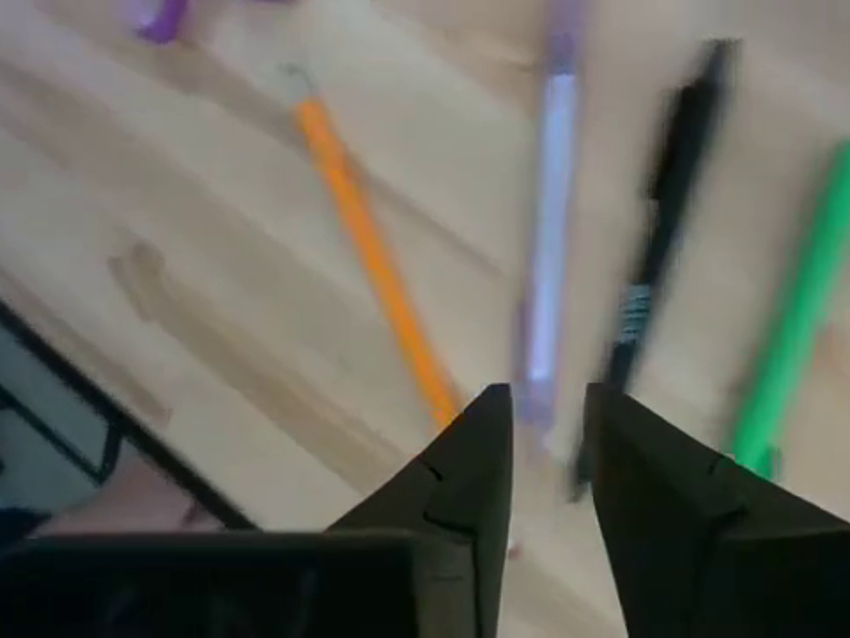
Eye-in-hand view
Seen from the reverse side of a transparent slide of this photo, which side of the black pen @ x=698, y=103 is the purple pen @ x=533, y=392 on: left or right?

right

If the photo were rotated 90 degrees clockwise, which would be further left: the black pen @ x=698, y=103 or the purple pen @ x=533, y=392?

the purple pen

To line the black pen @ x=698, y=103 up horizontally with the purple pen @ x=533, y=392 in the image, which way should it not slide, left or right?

right

